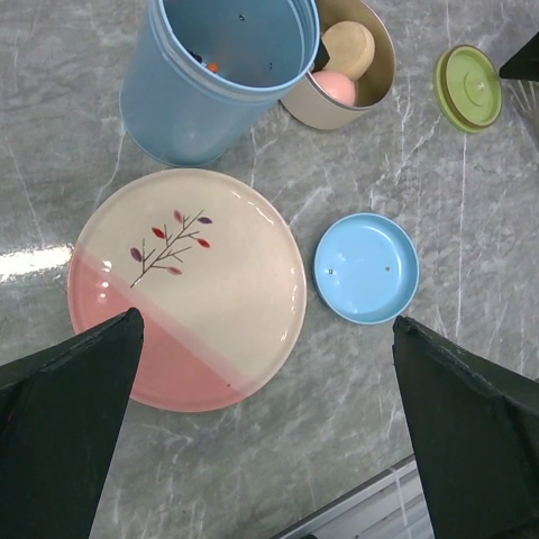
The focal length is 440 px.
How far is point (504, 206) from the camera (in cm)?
60.2
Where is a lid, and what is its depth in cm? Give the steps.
Position in the image: (466, 81)
Endpoints: (448, 50), (486, 126)
Apparent span = √((486 − 448)² + (126 − 50)²) = 85 px
Physical span ≈ 11.0 cm
Depth = focal length × physical span / apparent span = 440 × 11.0 / 85 = 56.9 cm
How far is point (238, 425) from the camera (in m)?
0.402
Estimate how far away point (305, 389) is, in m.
0.437
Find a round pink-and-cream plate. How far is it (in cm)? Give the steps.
Position in the image: (186, 246)
Endpoints: (112, 196), (269, 380)
Apparent span = √((269 − 112)² + (380 − 196)²) = 242 px
Physical span ≈ 20.9 cm
Depth = focal length × physical span / apparent span = 440 × 20.9 / 242 = 38.0 cm
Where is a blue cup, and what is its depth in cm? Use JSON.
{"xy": [184, 111], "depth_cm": 29.9}
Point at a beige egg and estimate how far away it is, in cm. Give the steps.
Position in the image: (348, 42)
Endpoints: (348, 21), (348, 76)
Apparent span = 76 − 21 = 55 px
Physical span ≈ 5.5 cm
Depth = focal length × physical span / apparent span = 440 × 5.5 / 55 = 44.0 cm
